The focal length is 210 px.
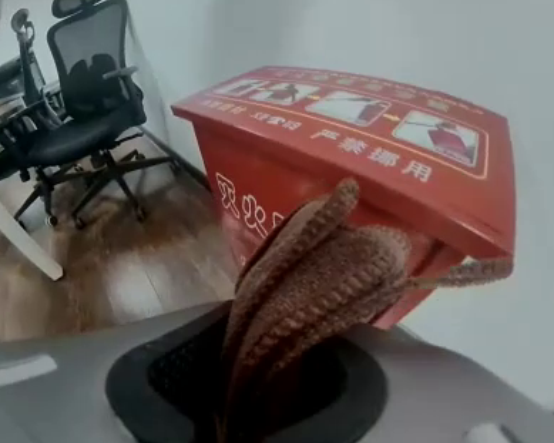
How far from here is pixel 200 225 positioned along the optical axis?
83.1 cm

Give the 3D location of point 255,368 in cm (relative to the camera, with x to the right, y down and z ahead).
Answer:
(-0.7, 5.6, 7.5)

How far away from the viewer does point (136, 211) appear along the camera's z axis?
84.3 centimetres

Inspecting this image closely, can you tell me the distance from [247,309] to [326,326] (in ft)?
0.100

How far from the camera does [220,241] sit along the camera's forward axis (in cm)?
78.2

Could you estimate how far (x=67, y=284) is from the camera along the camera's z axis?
0.627 metres

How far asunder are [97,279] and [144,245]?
0.231m

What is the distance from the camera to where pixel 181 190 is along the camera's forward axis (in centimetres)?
97.8

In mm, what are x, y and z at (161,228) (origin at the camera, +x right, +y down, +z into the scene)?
(-480, 35, 826)

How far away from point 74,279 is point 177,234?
1.570ft

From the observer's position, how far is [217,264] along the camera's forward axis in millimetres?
722

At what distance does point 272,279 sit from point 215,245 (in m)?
0.728

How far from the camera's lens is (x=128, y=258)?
28.60 inches

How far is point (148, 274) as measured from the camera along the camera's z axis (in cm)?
68.7

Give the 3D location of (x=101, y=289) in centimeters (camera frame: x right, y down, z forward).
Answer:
(-63.3, 26.5, 63.2)

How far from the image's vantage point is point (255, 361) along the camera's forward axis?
0.074 meters
